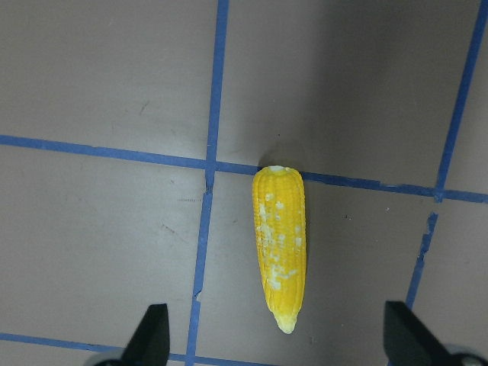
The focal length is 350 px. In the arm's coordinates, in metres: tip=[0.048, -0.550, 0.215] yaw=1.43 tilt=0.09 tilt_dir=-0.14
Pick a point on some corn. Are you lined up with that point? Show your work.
Corn: at (278, 194)
Spot straight below the gripper: (260, 209)
Gap right in the picture ≈ 0.016 m
Gap up in the picture ≈ 0.014 m
Picture right, in the arm's axes = (cos(yaw), sin(yaw)) = (cos(1.43), sin(1.43)) = (0.140, 0.990)
Picture up, in the arm's axes = (-sin(yaw), cos(yaw)) = (-0.990, 0.140)
Move = gap right * picture right + gap up * picture up = 0.016 * (0.140, 0.990) + 0.014 * (-0.990, 0.140) = (-0.012, 0.018) m
New position = tip + move = (0.048, -0.550) + (-0.012, 0.018) = (0.036, -0.532) m
Length of the move = sqrt((-0.012)^2 + 0.018^2) = 0.022 m
Lined up (within 0.02 m)? 0.022 >= 0.02, so no
